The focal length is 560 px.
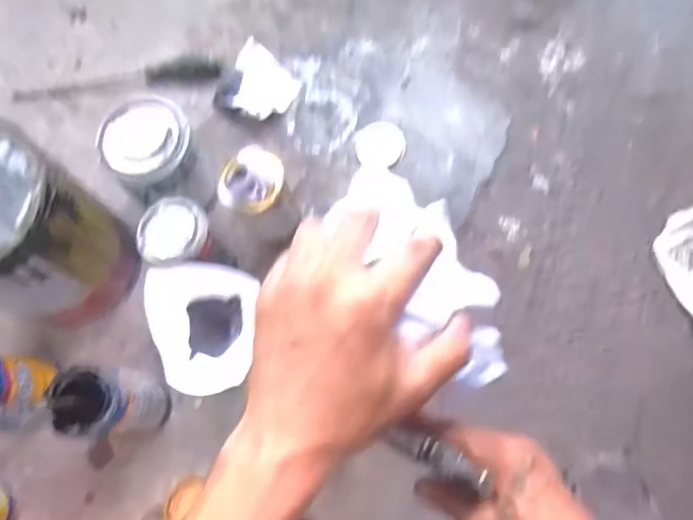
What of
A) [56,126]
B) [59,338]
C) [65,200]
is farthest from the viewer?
[56,126]

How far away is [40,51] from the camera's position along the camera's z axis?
0.85 metres

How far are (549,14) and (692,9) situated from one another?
21.7 centimetres

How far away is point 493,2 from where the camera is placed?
32.36 inches

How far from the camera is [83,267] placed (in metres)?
0.63

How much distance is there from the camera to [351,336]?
0.920 ft

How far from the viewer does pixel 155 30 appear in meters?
0.85

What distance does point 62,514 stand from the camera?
0.66 meters

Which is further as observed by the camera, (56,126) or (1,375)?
(56,126)

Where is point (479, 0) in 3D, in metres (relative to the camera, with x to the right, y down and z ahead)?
(0.198, -0.385, 0.826)

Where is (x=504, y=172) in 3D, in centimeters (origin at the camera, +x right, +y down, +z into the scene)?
(21.1, -11.6, 74.0)

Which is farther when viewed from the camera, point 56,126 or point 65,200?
point 56,126

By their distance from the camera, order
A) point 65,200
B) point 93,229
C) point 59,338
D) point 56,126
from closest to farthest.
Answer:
point 65,200
point 93,229
point 59,338
point 56,126

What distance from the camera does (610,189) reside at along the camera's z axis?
2.416ft

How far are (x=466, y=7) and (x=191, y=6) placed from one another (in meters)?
0.41

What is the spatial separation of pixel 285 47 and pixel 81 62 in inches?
11.68

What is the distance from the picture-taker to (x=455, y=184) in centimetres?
73.7

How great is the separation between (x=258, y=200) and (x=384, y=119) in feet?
0.83

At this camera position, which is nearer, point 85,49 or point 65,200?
point 65,200

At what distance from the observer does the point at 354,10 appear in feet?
2.74

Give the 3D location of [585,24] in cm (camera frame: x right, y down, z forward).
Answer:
(34.5, -34.0, 79.7)

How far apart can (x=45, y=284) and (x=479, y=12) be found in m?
0.67

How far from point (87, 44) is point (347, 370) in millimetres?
779
